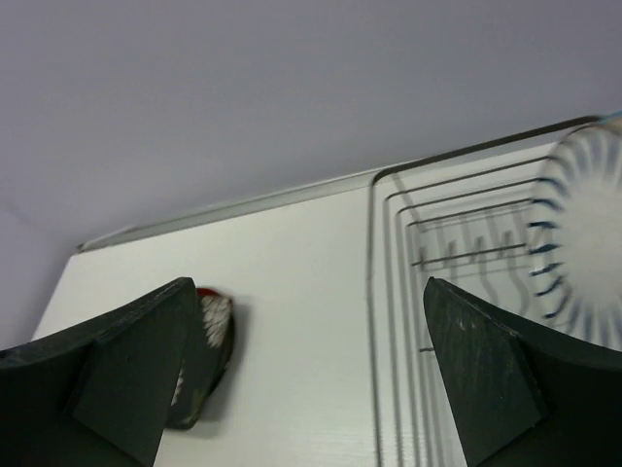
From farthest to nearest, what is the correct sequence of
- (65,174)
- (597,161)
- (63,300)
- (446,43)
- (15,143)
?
(63,300) > (65,174) > (15,143) > (446,43) > (597,161)

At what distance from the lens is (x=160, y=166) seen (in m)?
0.695

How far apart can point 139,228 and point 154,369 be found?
82.6 cm

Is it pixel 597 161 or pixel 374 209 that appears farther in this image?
pixel 374 209

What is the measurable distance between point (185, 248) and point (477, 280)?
0.527m

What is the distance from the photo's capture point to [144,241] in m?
0.821

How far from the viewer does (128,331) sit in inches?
3.80

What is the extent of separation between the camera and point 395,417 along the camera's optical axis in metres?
0.416

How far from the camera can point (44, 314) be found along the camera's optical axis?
0.847 metres

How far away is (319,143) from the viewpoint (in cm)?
61.2

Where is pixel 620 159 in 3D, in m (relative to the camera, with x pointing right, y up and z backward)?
(0.238, 0.055, -0.288)

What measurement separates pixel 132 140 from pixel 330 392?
50.9 centimetres

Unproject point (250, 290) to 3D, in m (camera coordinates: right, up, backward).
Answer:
(-0.091, -0.093, -0.610)

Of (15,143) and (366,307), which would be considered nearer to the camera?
(366,307)

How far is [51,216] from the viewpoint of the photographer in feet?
2.886

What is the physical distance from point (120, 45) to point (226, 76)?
0.140 metres

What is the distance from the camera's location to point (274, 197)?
708mm

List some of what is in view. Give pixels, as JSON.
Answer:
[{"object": "black-striped plate", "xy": [583, 244]}]
